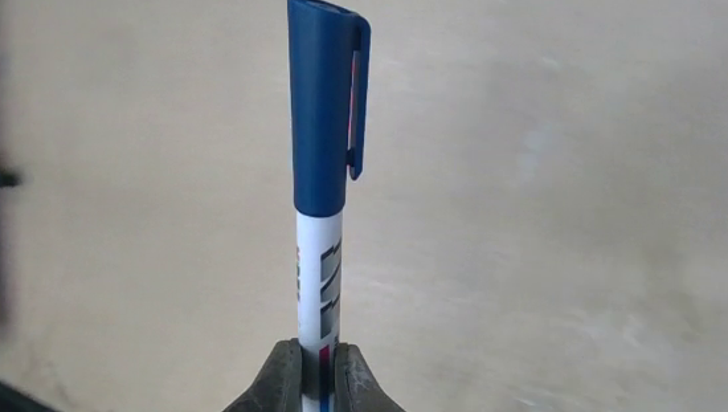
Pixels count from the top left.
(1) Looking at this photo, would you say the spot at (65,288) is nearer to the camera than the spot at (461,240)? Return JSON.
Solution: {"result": false}
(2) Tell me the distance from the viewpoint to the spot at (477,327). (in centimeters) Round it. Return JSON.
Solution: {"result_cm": 24}
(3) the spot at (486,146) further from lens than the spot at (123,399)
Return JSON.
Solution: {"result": false}
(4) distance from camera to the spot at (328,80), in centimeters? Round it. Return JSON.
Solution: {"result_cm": 10}
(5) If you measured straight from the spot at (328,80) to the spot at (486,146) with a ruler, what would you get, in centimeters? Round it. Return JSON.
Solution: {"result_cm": 14}
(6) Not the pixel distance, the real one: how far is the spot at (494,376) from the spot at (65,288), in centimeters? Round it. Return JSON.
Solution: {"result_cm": 29}
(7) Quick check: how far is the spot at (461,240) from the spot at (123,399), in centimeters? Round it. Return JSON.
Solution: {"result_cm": 27}
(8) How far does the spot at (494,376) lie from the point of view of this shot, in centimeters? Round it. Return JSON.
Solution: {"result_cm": 24}
